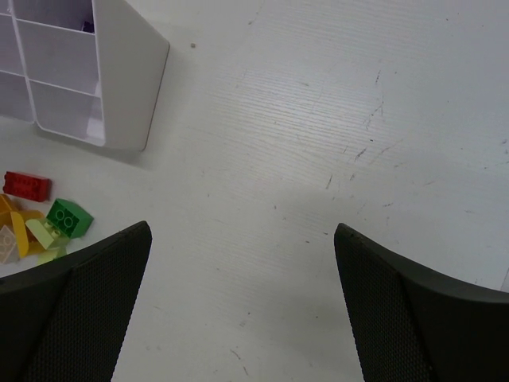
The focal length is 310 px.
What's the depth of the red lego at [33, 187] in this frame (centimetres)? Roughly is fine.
It's 41 centimetres away.
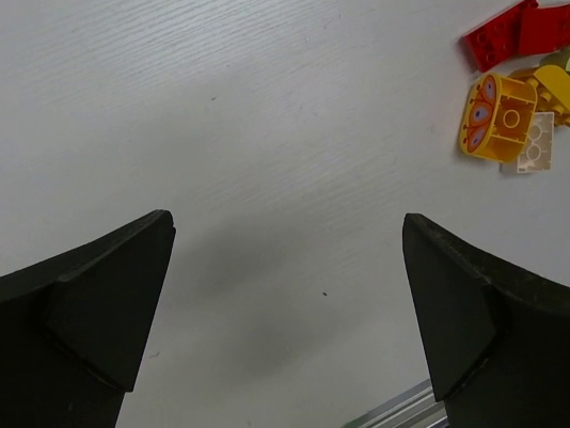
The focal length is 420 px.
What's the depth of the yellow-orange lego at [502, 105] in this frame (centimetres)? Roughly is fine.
It's 31 centimetres away.
